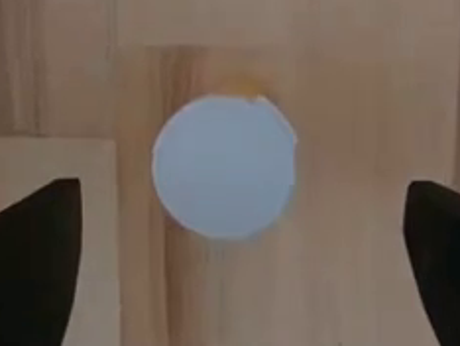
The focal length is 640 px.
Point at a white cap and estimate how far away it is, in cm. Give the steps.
Pixel: (225, 162)
Edge pixels: (152, 167), (295, 167)
Apparent size = 295 − 152 = 143 px
Real size ≈ 2.7 cm
Depth = focal length × real size / apparent size = 640 × 2.7 / 143 = 12.1 cm
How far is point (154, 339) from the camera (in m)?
0.190
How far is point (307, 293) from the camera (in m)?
0.183
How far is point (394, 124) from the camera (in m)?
0.175
